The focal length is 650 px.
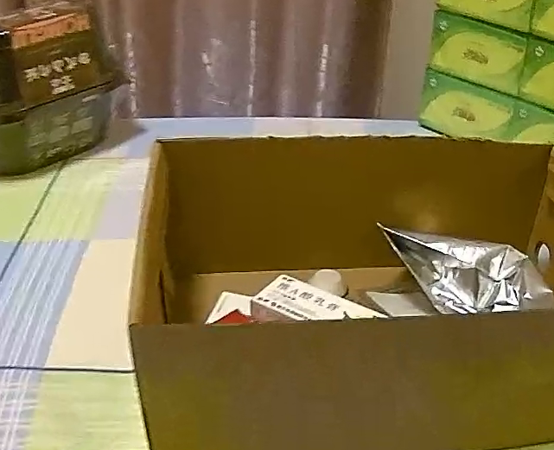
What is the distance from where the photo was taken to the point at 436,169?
1.692 feet

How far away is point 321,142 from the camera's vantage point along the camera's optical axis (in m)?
0.49

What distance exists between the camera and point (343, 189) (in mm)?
517

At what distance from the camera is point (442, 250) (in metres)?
0.46

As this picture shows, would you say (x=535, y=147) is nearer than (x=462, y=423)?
No

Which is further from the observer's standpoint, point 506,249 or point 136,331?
point 506,249

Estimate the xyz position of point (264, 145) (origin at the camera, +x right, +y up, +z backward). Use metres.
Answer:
(-0.009, 0.060, -0.488)

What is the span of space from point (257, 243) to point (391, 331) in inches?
9.12

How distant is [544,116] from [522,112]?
0.100ft

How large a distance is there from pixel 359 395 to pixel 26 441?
224 mm

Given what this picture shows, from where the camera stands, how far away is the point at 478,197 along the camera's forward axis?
0.53m

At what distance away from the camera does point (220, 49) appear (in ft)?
5.26

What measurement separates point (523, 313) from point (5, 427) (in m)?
0.34

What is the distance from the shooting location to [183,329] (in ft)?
1.01

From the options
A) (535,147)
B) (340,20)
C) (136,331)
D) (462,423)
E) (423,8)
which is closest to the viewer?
(136,331)

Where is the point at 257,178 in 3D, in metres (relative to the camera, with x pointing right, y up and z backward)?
(-0.016, 0.037, -0.503)

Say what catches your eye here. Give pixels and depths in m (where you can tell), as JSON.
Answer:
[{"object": "crumpled silver foil pouch", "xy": [463, 275], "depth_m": 0.452}, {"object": "dark green package", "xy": [41, 98], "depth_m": 0.654}, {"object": "small white bottle", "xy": [325, 281]}, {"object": "open cardboard box", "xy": [390, 387], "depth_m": 0.344}]

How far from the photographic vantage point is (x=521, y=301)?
0.42 meters
